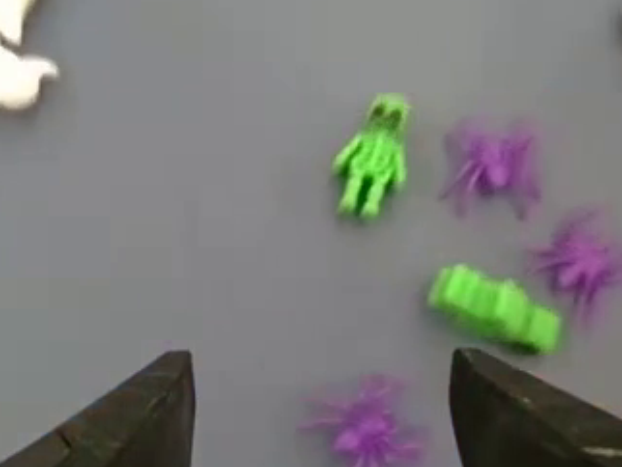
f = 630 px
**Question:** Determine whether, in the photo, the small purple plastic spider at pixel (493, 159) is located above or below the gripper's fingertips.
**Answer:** Above.

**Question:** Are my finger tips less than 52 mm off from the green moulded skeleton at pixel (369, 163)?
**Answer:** No.

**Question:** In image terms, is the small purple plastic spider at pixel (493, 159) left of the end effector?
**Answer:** No.

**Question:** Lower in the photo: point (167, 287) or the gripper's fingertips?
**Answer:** The gripper's fingertips.

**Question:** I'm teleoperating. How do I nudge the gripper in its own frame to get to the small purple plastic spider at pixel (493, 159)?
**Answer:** Right 56 mm, up 26 mm, forward 84 mm.

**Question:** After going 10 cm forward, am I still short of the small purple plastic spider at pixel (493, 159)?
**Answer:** No.

